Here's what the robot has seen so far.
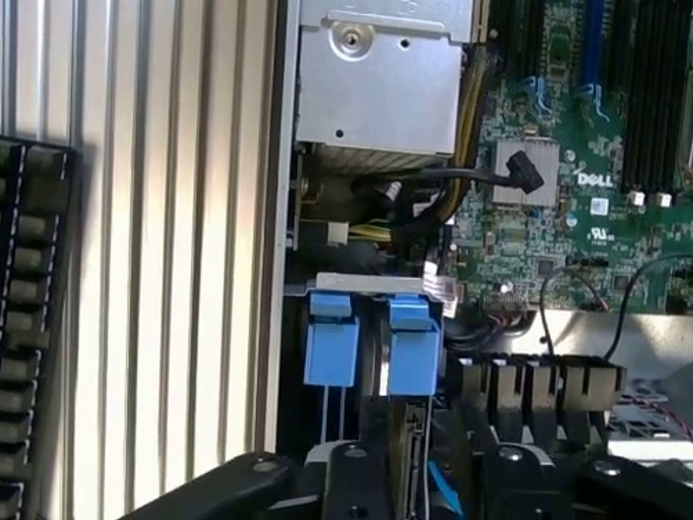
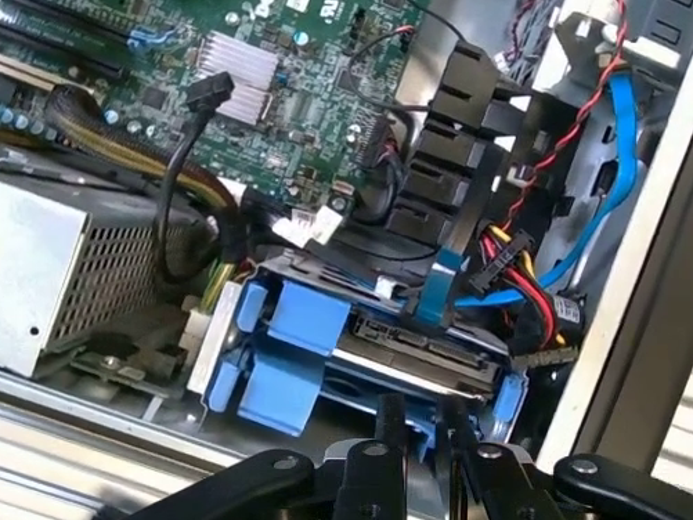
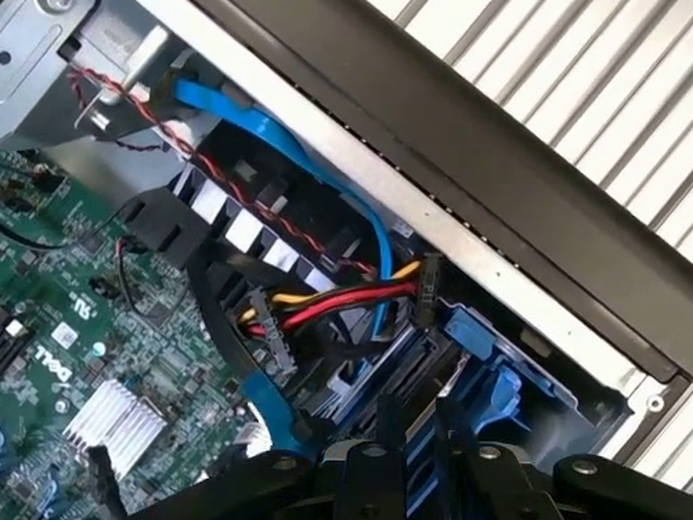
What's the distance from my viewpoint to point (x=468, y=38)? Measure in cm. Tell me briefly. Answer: 34.0 cm, roughly.
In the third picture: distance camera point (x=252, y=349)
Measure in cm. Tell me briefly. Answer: Point (x=252, y=349) sits about 15.8 cm away.
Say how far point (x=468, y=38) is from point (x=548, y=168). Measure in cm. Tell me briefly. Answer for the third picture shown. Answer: Somewhere around 20.9 cm.
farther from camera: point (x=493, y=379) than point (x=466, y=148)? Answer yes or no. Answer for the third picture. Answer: yes
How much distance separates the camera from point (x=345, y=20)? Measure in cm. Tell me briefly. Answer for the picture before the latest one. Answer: Roughly 33.9 cm.
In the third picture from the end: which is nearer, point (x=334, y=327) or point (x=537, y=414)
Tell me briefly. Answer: It looks like point (x=334, y=327) is nearer.
